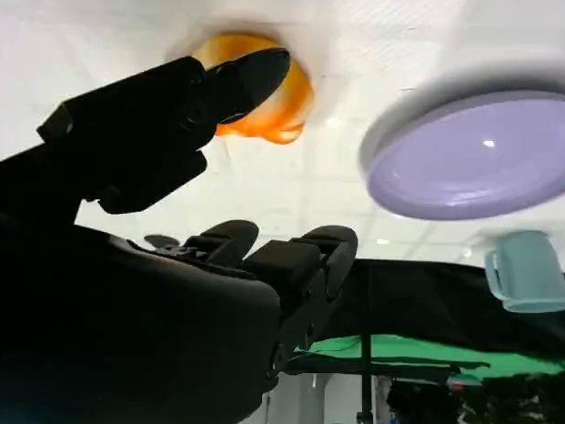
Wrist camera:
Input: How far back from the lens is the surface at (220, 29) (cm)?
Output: 22.3 centimeters
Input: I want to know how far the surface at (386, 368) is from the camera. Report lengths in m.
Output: 1.243 meters
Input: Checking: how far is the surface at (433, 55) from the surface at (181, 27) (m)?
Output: 0.163 meters
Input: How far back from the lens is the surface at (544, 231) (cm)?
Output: 46.9 centimeters
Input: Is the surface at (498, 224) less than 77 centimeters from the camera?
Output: Yep
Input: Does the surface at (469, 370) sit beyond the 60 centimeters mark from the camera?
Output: Yep
